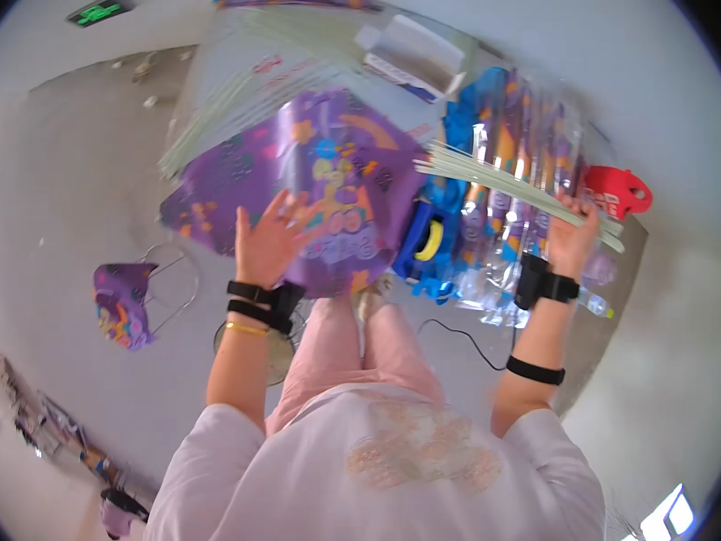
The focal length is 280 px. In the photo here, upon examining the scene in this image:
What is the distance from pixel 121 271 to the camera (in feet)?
2.437

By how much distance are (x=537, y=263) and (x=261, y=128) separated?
0.674 meters

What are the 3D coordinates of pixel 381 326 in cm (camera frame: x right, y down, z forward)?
(5.3, 14.1, 69.0)

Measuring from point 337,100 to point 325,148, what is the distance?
0.138 meters

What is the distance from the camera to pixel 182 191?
63.5cm

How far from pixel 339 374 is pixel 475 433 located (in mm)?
369

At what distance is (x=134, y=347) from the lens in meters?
0.796

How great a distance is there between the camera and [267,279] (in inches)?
15.50

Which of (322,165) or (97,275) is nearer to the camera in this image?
(322,165)

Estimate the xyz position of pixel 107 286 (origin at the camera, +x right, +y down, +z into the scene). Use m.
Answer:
(-0.956, 0.058, 0.724)

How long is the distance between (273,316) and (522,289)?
365 mm

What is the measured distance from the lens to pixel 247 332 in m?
0.372

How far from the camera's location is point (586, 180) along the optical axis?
0.693 metres

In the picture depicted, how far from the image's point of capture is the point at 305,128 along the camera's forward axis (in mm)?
598

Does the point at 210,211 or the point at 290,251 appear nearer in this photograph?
the point at 290,251

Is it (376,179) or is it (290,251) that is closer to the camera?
(290,251)

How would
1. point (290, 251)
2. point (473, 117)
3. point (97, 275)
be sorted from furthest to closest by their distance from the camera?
point (97, 275) > point (473, 117) > point (290, 251)

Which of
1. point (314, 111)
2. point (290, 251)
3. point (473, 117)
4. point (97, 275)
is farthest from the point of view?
point (97, 275)

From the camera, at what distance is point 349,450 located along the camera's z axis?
18.7 centimetres

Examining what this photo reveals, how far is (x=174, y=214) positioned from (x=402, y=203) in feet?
2.109

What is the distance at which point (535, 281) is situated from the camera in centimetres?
32.1

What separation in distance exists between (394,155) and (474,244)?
1.044ft

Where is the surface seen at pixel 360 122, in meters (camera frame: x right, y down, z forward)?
(0.005, -0.377, 0.636)
